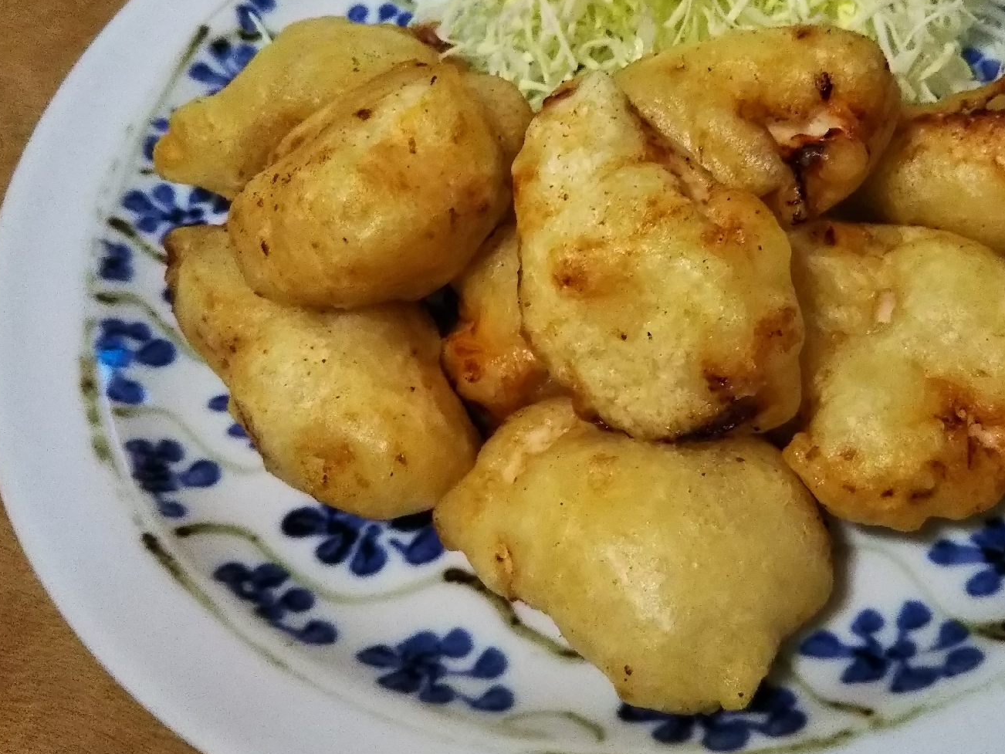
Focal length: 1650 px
Prompt: narrower than 0.082 metres, the fried chicken piece at (647, 552)? (Y/N)
Response: Y

Prompt: Compute the depth of the fried chicken piece at (647, 552) in camera coordinates.
Response: 0.253 metres

